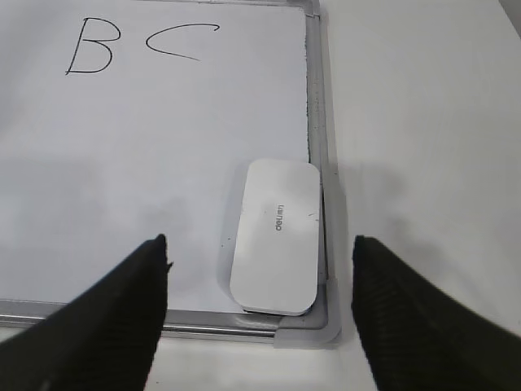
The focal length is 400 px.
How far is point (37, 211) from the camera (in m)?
0.345
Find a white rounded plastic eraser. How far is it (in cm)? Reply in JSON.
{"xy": [276, 236], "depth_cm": 29.7}
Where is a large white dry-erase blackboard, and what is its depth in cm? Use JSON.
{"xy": [319, 122], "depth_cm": 41.9}
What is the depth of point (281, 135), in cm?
40.2
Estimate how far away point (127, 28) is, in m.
0.509
